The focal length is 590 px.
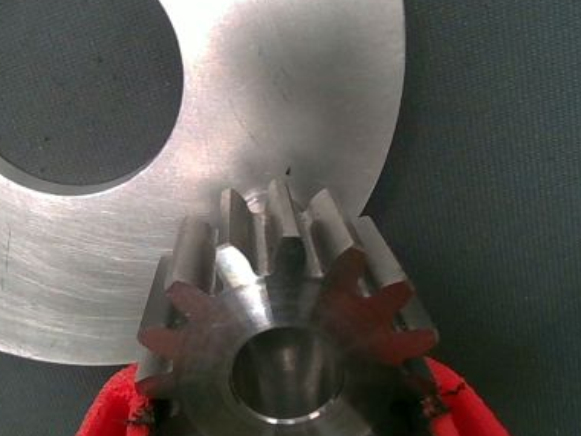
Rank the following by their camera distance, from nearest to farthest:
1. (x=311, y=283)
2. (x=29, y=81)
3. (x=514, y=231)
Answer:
(x=311, y=283) → (x=29, y=81) → (x=514, y=231)

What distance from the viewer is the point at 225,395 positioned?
8.0cm

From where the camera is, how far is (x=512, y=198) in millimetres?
135

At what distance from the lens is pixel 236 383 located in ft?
0.267

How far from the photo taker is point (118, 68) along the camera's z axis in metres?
0.118

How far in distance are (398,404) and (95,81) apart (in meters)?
0.085

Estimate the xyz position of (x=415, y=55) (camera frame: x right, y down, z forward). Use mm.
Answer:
(25, -32, 122)

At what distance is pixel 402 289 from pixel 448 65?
2.48 inches

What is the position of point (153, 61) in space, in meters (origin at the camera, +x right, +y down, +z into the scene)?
(-0.028, -0.032, 0.118)

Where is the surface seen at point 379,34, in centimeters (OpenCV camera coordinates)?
(1.7, -3.5, 11.4)

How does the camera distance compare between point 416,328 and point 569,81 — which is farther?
point 569,81

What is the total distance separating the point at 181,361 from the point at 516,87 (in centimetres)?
9.0

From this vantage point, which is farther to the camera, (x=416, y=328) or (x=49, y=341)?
(x=49, y=341)

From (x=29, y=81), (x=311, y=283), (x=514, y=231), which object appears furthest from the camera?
(x=514, y=231)

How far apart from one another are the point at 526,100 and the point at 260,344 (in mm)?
82

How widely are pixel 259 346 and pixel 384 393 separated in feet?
0.060

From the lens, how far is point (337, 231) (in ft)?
0.269

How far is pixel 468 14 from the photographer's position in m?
0.120

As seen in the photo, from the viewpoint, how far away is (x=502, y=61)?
0.124 metres

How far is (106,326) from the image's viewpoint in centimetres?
13.2

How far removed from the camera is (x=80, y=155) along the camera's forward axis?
0.123 metres

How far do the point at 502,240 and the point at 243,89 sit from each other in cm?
6.8

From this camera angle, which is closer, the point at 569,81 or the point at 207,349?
the point at 207,349
